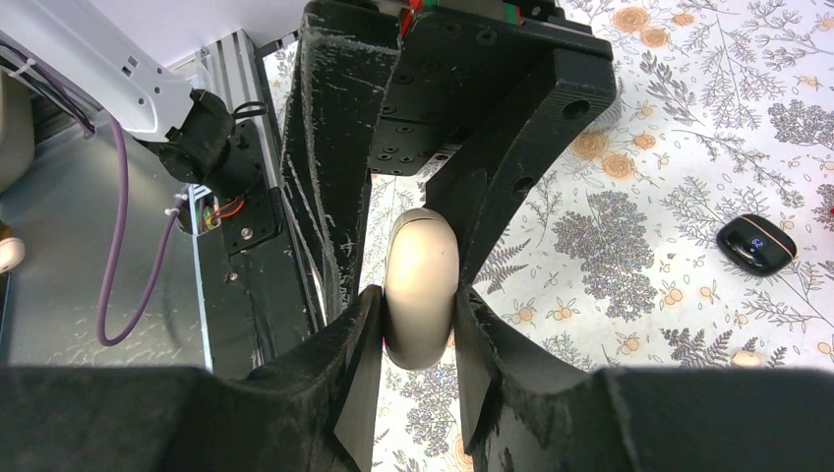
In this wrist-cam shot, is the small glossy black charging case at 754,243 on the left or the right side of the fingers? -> right
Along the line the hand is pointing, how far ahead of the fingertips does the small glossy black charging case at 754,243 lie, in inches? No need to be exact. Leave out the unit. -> 6
